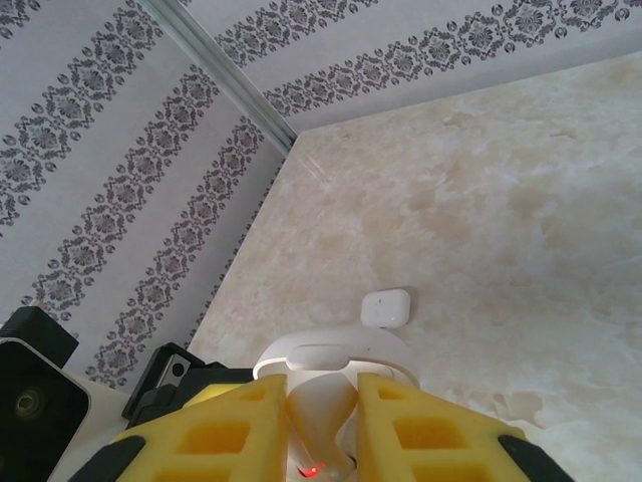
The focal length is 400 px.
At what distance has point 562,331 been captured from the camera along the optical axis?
0.345m

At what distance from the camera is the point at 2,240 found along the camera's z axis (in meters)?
0.536

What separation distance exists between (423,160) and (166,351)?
47.8 cm

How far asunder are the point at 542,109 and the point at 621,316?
282 millimetres

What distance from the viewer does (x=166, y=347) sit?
0.179 m

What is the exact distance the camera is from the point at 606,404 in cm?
30.1

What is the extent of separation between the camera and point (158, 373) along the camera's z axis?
0.172m

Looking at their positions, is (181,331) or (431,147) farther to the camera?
(181,331)

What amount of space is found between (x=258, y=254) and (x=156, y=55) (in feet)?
1.270

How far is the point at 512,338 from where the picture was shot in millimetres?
367

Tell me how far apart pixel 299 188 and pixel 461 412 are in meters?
0.672

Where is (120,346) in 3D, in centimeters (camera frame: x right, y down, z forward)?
(-33.4, 16.9, 65.3)

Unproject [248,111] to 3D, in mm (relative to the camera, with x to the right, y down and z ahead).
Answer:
(-152, -277, 820)

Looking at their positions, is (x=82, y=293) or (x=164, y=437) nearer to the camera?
(x=164, y=437)

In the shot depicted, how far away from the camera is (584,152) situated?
424 millimetres

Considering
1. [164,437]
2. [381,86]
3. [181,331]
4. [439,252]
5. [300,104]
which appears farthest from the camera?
[300,104]

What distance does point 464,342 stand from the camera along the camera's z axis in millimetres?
392

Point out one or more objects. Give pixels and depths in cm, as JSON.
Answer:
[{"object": "marble tabletop", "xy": [502, 200], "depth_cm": 45.4}]
